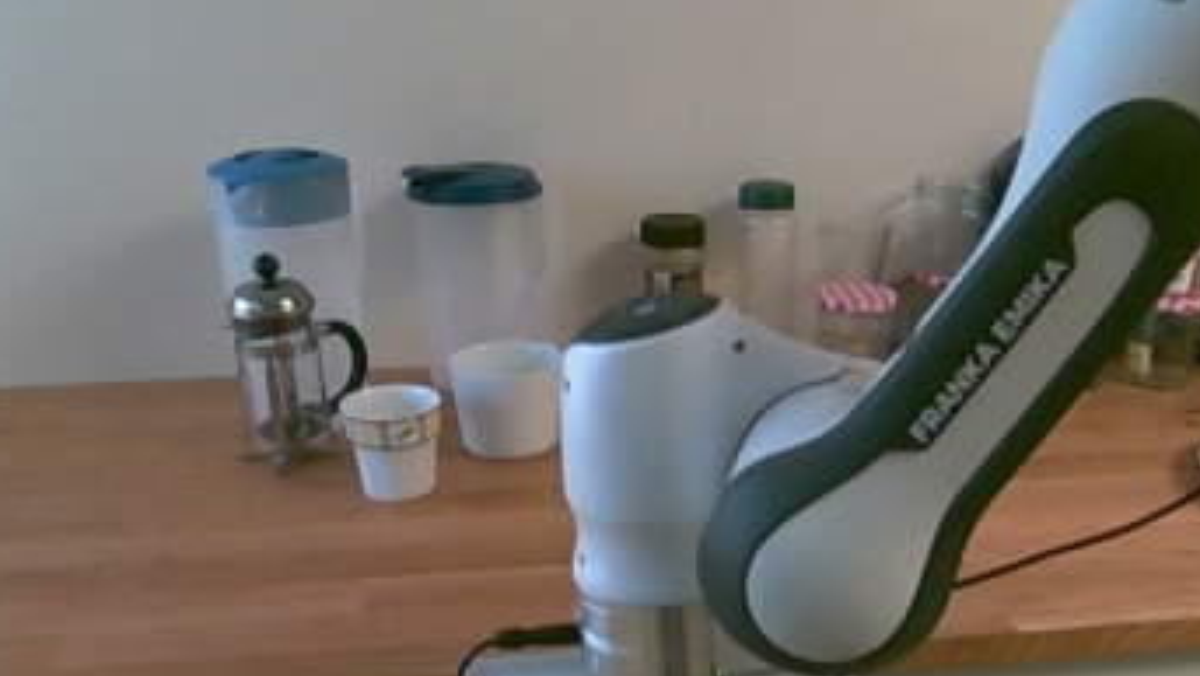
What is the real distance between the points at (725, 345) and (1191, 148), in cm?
21.0
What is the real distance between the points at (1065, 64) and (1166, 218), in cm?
7.9
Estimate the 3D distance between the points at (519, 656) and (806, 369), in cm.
20.7
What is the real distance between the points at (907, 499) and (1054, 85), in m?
0.166
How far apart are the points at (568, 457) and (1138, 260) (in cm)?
26.6
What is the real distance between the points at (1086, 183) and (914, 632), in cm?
18.1
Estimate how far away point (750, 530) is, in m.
0.542
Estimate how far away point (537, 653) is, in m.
0.702
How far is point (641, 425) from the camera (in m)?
0.616
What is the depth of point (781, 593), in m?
0.541
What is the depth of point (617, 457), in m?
0.623
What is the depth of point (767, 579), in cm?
54.1
